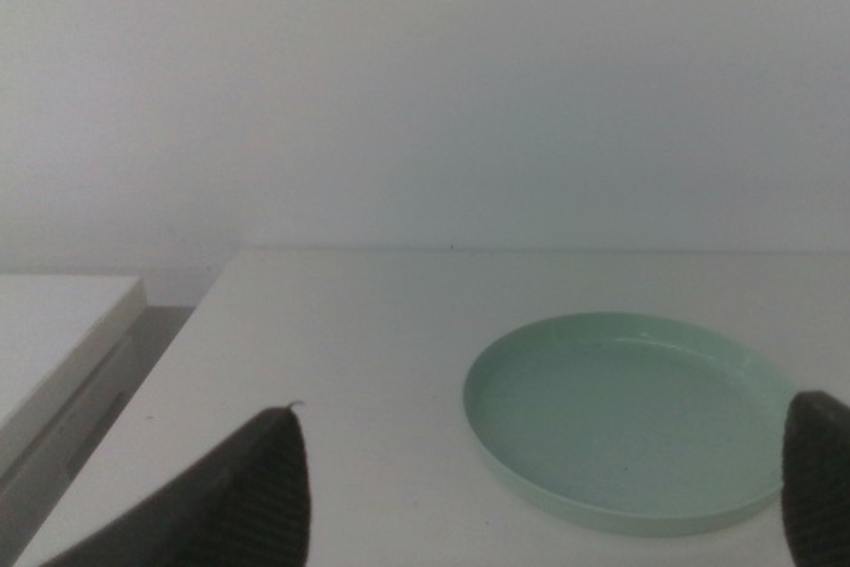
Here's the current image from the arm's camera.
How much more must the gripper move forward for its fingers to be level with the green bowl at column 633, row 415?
27.9 cm
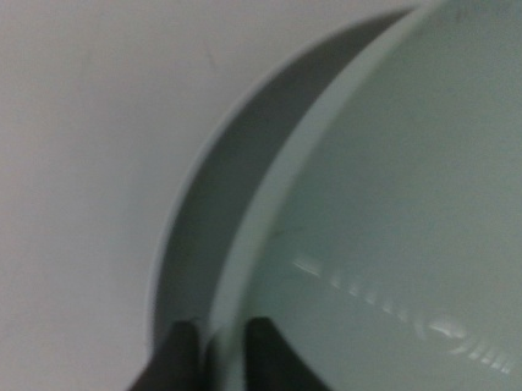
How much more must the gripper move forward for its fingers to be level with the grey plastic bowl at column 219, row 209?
6.3 cm
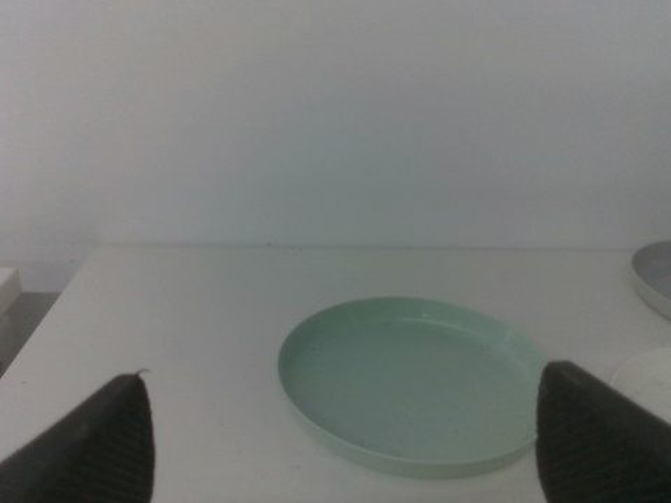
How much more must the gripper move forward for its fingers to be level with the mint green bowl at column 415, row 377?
28.2 cm
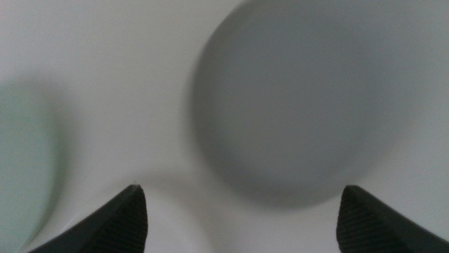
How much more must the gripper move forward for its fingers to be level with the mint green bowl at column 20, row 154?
21.6 cm
